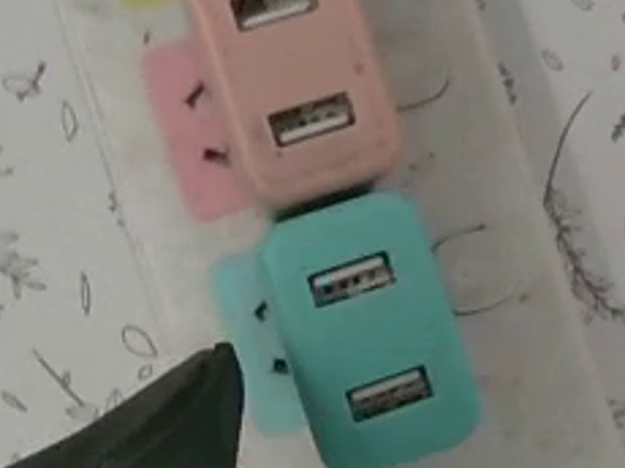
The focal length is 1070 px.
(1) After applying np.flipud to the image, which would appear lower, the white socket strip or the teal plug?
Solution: the teal plug
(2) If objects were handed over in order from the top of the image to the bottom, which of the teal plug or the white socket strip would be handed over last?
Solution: the white socket strip
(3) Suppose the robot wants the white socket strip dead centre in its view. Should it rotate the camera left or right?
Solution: right
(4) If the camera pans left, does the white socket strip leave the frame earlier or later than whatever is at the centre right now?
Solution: earlier
